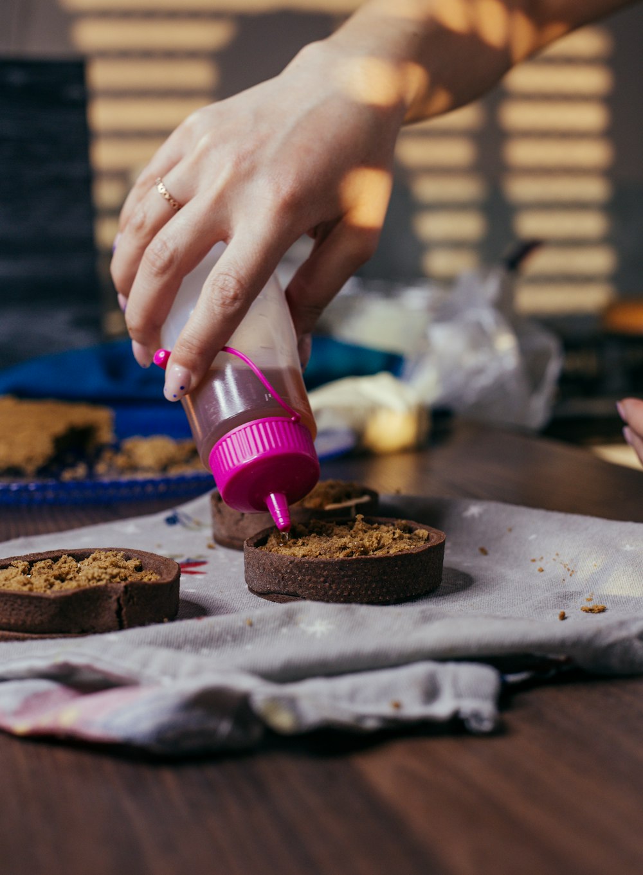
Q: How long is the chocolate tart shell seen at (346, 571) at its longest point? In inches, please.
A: 3.2 in
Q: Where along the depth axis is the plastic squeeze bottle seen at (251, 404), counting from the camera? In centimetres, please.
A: 60.2 cm
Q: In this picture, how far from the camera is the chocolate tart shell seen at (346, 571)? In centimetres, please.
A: 56.2 cm
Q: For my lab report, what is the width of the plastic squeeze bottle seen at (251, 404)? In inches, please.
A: 2.1 in
